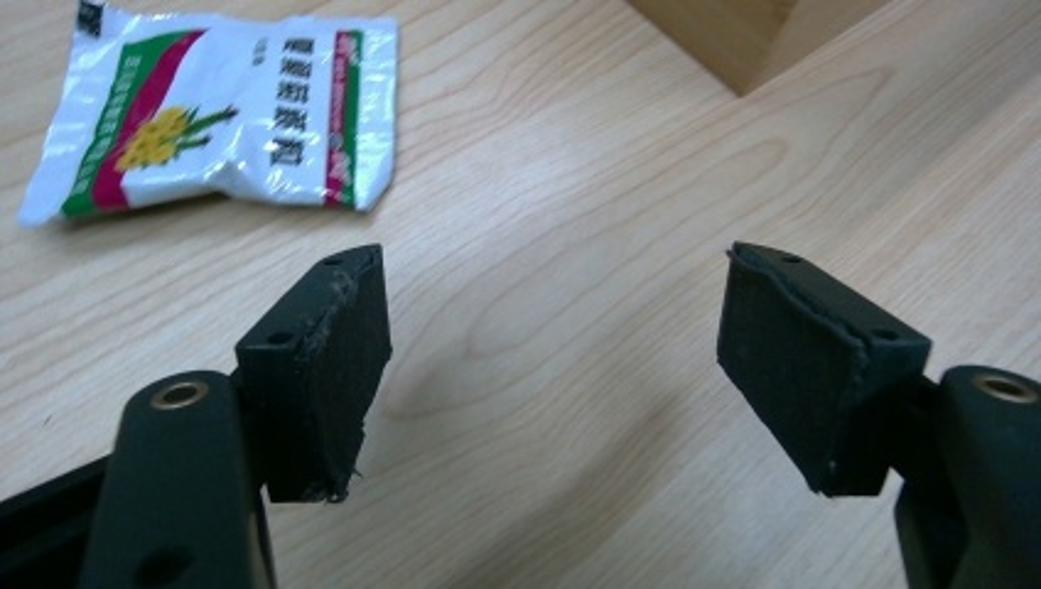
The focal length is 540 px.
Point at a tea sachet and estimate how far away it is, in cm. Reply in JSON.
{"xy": [212, 111], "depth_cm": 12.6}
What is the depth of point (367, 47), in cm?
14.5
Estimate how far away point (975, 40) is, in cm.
16.8
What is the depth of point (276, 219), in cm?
12.8
